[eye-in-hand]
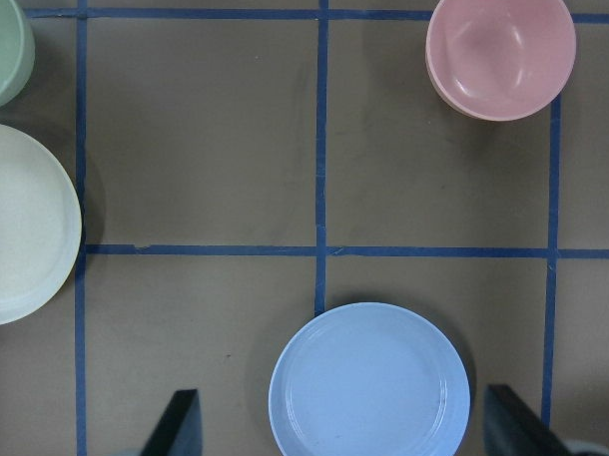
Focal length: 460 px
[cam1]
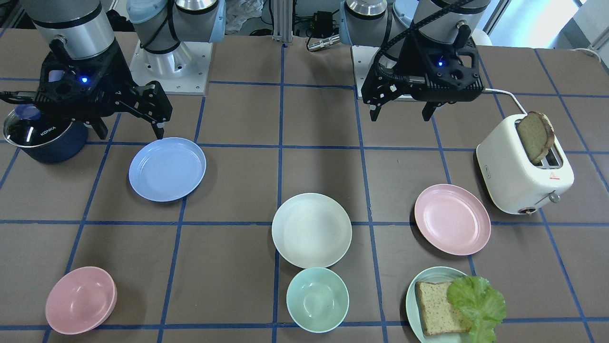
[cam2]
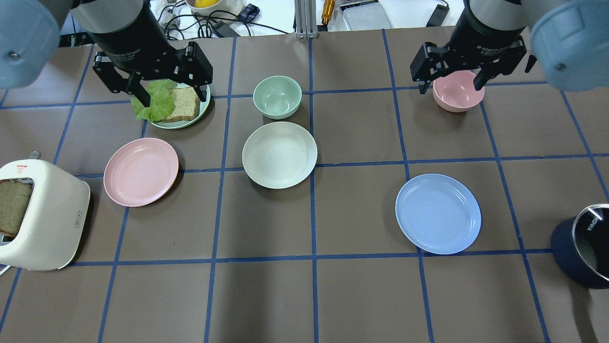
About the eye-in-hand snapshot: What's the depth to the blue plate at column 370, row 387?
Somewhere near 479 mm.
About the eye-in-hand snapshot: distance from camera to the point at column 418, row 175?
I'd estimate 475 mm.
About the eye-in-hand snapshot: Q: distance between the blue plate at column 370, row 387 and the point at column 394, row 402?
About 30 mm.
